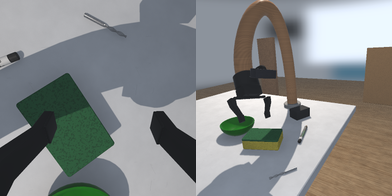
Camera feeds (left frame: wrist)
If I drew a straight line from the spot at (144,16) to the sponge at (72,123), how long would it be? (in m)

0.20 metres

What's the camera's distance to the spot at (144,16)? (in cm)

23 centimetres

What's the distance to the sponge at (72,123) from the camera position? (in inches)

7 inches

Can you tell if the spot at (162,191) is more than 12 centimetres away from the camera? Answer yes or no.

yes

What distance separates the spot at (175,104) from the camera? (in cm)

24 centimetres

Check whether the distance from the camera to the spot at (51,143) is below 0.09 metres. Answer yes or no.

no

